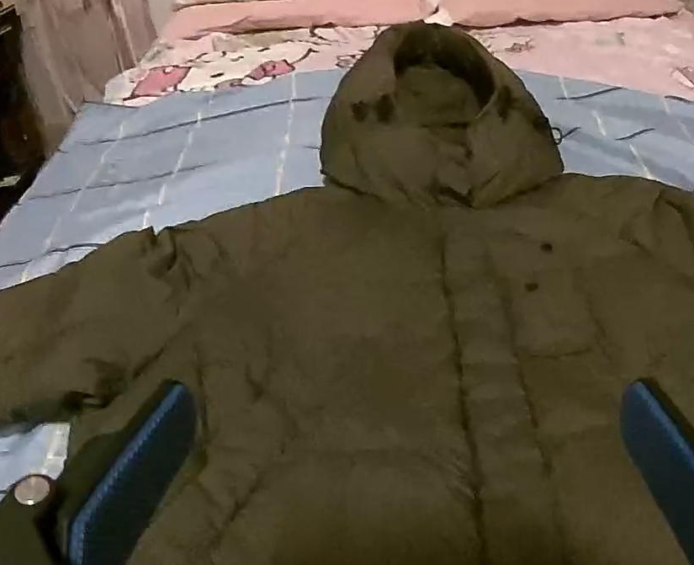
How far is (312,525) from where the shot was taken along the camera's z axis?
288 millimetres

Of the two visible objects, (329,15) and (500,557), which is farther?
(329,15)

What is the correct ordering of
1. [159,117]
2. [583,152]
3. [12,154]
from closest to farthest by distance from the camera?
[583,152]
[159,117]
[12,154]

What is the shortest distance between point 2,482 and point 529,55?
3.456 ft

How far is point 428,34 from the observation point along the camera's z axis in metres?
0.66

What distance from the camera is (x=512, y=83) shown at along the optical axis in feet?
1.78

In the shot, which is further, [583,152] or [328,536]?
[583,152]

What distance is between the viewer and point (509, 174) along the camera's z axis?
500 millimetres

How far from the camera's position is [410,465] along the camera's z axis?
31.7 cm

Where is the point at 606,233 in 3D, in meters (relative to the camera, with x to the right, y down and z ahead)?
(0.249, -0.044, 0.454)

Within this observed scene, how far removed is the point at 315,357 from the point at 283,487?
0.11 meters

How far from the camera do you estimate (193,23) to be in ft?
3.73

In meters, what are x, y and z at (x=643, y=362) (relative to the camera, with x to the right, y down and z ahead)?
(0.227, 0.067, 0.352)

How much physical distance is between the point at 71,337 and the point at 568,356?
40.6 centimetres

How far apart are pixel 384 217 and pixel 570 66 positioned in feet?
1.98

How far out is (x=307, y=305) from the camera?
43.3 centimetres

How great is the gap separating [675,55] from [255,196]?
3.075 ft

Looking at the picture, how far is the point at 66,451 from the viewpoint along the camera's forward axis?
36.0 centimetres

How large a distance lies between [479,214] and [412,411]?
23.1cm

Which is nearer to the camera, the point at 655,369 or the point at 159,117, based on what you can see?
the point at 655,369

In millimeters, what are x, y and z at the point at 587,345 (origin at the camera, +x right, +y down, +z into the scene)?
(189, 53, 378)

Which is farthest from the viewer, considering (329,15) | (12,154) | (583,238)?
(12,154)

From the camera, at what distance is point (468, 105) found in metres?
0.64
